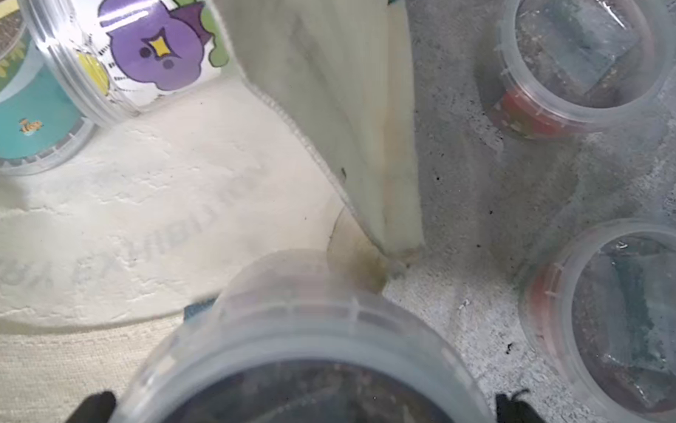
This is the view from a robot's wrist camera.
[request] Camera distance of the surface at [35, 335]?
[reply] 7.9 in
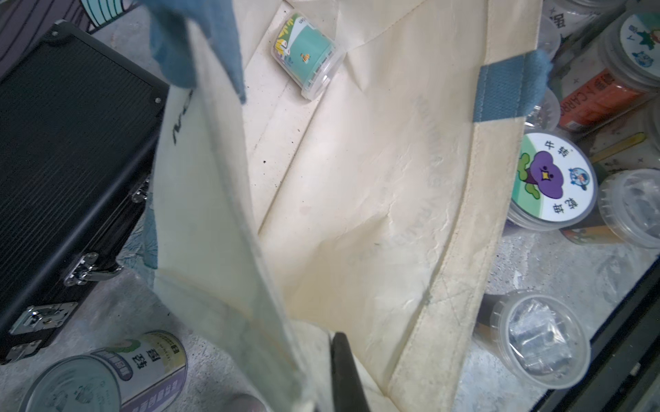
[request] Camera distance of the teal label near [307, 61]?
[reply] 10.5 in
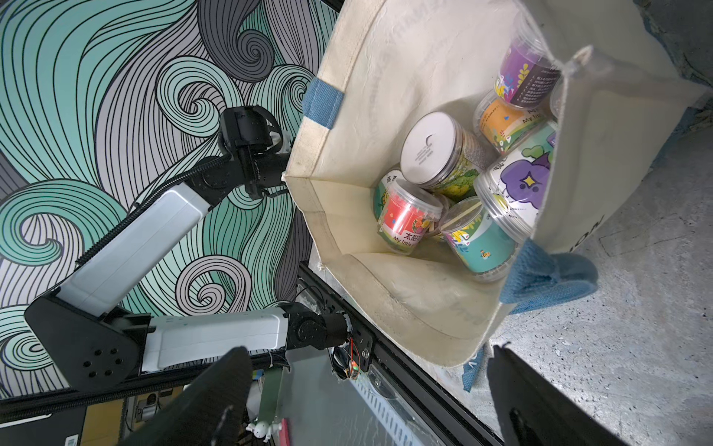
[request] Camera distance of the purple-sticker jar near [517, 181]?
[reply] 9.1 in
